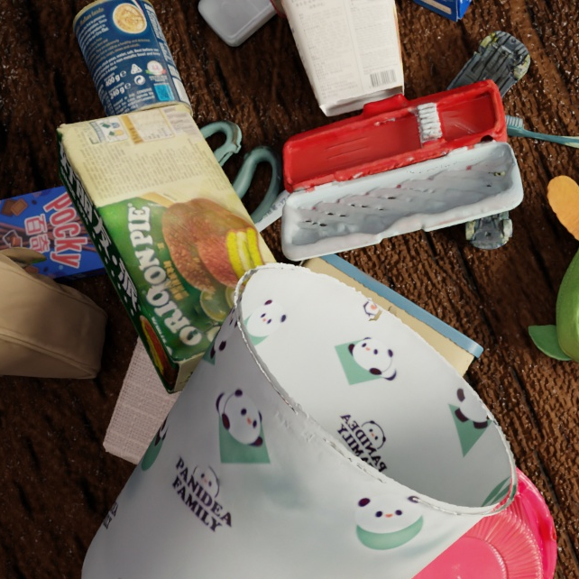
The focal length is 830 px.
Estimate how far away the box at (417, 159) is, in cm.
70.1
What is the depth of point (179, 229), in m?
0.65
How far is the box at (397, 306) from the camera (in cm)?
71.5
